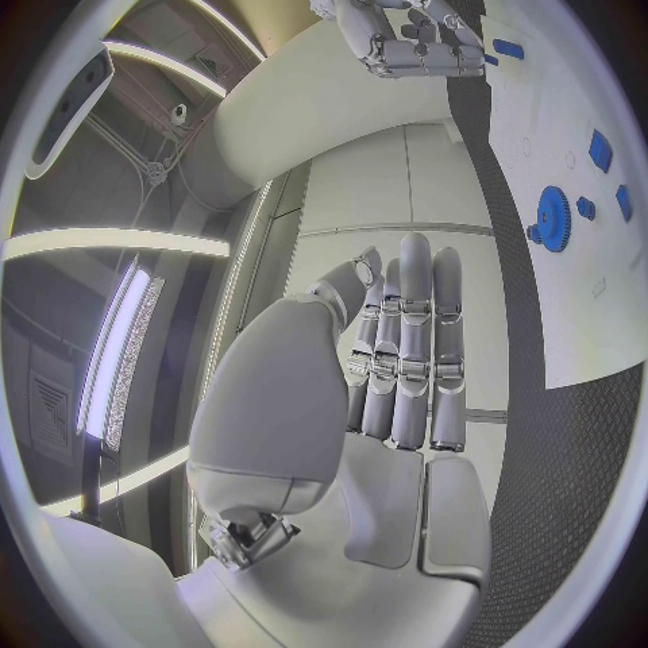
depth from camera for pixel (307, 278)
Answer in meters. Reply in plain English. I'd say 1.3 m.
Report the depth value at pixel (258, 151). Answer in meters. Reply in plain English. Approximately 1.2 m.
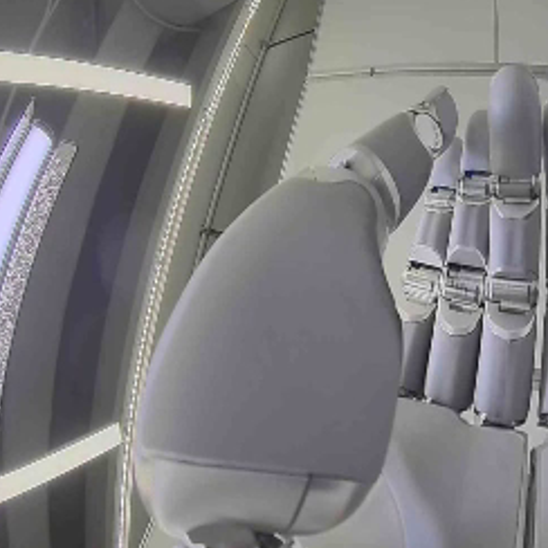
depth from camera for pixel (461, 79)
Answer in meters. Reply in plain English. I'd say 0.9 m.
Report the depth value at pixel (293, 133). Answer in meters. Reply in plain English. Approximately 1.4 m.
